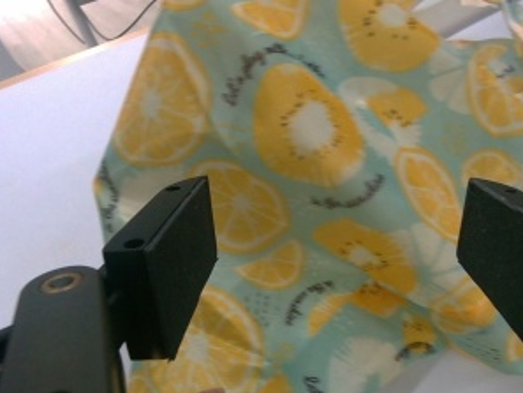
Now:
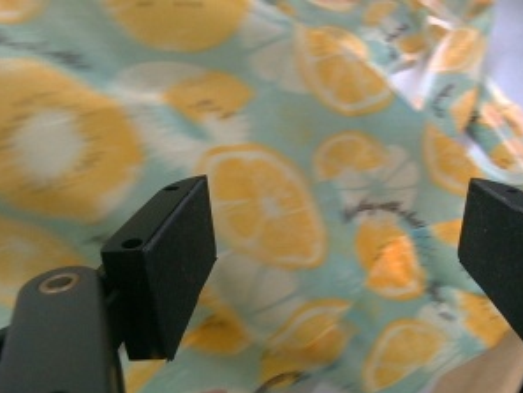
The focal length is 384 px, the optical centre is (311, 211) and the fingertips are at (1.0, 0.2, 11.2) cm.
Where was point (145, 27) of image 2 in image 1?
[365, 50]
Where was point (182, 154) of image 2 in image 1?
[383, 147]
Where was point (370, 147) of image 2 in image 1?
[508, 164]
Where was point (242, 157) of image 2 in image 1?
[414, 158]
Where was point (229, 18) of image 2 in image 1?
[426, 50]
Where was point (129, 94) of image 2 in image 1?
[348, 98]
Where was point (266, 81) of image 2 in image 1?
[439, 101]
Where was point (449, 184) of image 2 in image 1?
out of view
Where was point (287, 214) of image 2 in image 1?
[446, 207]
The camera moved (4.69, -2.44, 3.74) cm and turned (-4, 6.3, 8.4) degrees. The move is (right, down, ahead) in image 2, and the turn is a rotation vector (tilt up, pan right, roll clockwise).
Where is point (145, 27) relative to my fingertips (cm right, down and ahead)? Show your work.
Same point in image 1: (365, 50)
Lens distortion: small
Without the rotation = (365, 50) rotated by (4, -6.3, -8.4) degrees = (297, 15)
Parallax in x = 297 - 145 = 152 px
Pixels from centre = 297 - 311 = -14 px
Depth = (focal length * move right - pixels from centre * move ahead) / parallax = (384 * 4.69 - (-14) * 3.74) / 152 = (1800.96 - (-52.36)) / 152 = 1853.32 / 152 = 12.2 cm
Right of the camera = (x - centre x) * depth / focal length = (145 - 311) * 12.2 / 384 = -5.3 cm
Down from the camera = (y - centre y) * depth / focal length = (27 - 211) * 12.2 / 384 = -5.8 cm
Offset = (right, down, depth) - fingertips = (-5.3, -5.8, 12.2) - (1.0, 0.2, 11.2) = (-6.3, -6.0, 1.0) cm
Between the fingers? no
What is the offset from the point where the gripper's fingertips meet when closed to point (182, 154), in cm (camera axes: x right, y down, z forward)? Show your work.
Same point in image 1: (383, 147)
Lens distortion: small
Without the rotation = (383, 147) rotated by (4, -6.3, -8.4) degrees = (329, 113)
Parallax in x = 329 - 182 = 147 px
Pixels from centre = 329 - 311 = 18 px
Depth = (focal length * move right - pixels from centre * move ahead) / parallax = (384 * 4.69 - 18 * 3.74) / 147 = (1800.96 - 67.32) / 147 = 1733.64 / 147 = 11.8 cm
Right of the camera = (x - centre x) * depth / focal length = (182 - 311) * 11.8 / 384 = -4.0 cm
Down from the camera = (y - centre y) * depth / focal length = (154 - 211) * 11.8 / 384 = -1.8 cm
Offset = (right, down, depth) - fingertips = (-4.0, -1.8, 11.8) - (1.0, 0.2, 11.2) = (-5.0, -2.0, 0.6) cm
Between the fingers? maybe
